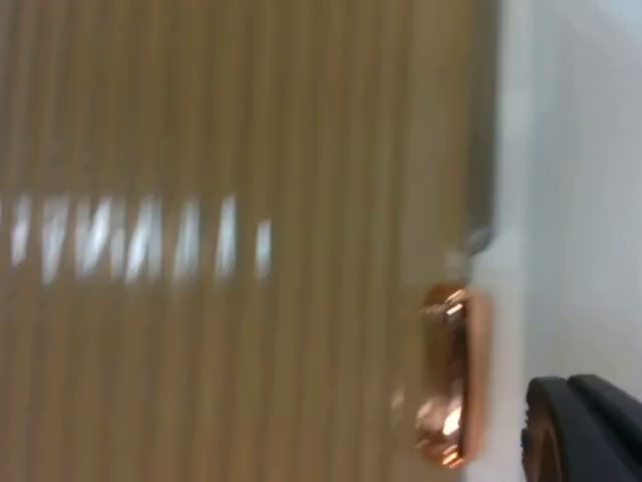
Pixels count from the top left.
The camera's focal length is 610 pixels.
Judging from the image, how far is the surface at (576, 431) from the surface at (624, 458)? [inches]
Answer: 0.4 inches
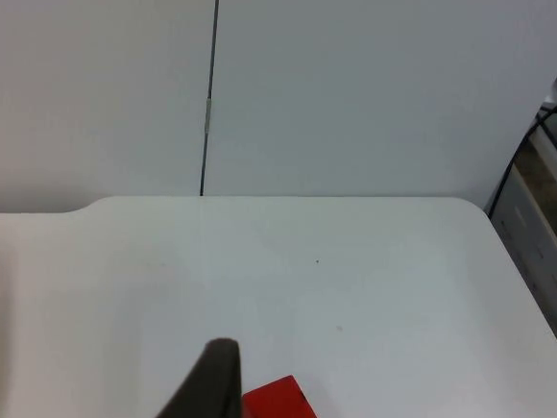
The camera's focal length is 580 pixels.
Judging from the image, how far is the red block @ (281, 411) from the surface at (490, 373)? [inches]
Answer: 9.9 inches
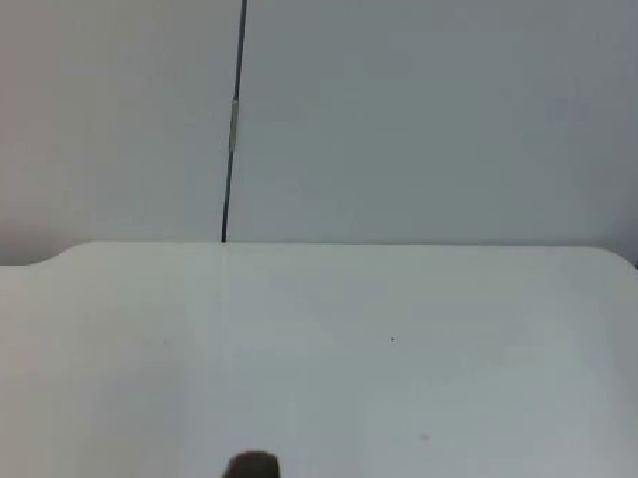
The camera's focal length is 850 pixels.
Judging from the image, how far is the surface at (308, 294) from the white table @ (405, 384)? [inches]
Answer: 4.6 inches
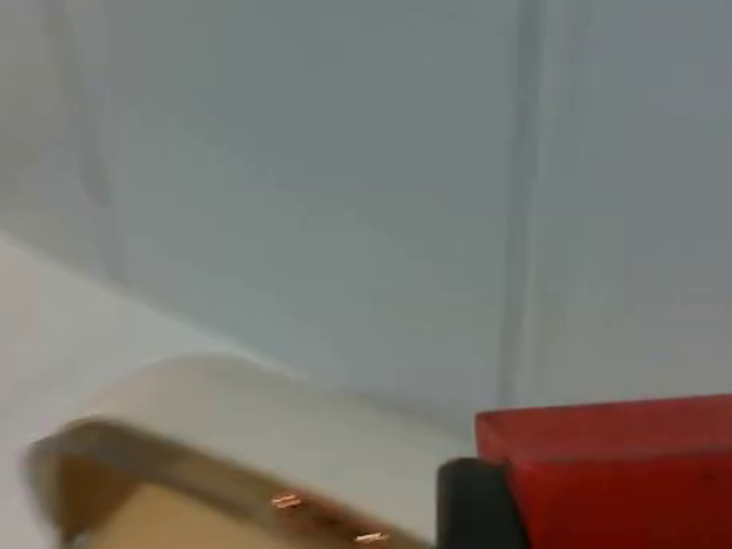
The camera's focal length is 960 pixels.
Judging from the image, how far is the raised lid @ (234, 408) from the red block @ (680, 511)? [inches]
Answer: 16.0 inches
